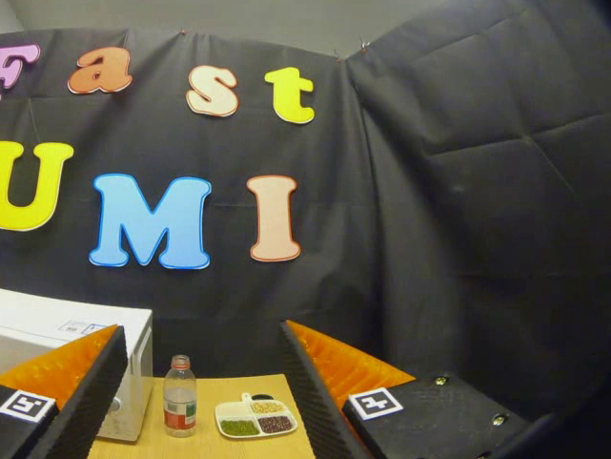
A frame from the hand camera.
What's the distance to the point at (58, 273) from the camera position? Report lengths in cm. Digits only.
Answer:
65.4
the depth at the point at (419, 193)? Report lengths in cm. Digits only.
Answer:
85.4
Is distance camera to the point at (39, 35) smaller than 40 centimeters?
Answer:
No
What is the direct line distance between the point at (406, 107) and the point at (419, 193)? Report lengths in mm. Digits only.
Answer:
299
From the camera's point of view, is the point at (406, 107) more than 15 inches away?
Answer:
Yes
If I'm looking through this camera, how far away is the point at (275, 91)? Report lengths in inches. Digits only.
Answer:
39.8
